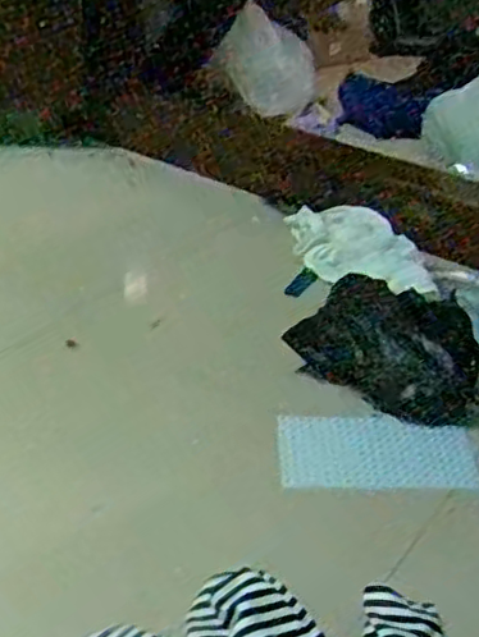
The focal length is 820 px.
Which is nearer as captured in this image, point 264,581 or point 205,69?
point 264,581

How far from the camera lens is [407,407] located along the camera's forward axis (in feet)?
3.403

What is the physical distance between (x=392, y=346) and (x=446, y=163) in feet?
1.246

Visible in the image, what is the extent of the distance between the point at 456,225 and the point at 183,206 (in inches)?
17.70

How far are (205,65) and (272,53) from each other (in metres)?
0.122

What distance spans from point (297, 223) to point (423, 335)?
0.475 metres

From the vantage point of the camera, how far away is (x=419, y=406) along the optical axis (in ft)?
3.353

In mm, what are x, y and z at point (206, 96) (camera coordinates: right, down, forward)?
(-58, -404, 1537)

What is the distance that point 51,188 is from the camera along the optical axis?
139.7 cm

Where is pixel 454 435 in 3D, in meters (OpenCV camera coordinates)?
(0.252, 0.137, 0.942)

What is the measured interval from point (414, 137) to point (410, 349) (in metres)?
0.505

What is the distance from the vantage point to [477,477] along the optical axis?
897mm

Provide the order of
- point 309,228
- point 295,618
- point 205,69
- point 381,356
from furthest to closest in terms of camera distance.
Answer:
1. point 205,69
2. point 309,228
3. point 381,356
4. point 295,618

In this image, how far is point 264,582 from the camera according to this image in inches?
28.16

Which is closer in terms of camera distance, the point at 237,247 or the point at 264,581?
the point at 264,581

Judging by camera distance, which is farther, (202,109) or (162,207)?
(202,109)

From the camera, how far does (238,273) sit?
131.2cm

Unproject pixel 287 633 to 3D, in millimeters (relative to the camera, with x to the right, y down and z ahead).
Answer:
(42, 276, 697)

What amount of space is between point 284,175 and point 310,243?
255 mm

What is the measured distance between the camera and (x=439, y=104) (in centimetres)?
128.4

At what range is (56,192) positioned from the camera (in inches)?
54.59

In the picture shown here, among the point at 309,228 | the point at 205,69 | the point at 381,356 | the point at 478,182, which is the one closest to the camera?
the point at 381,356

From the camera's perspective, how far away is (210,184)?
1442 millimetres
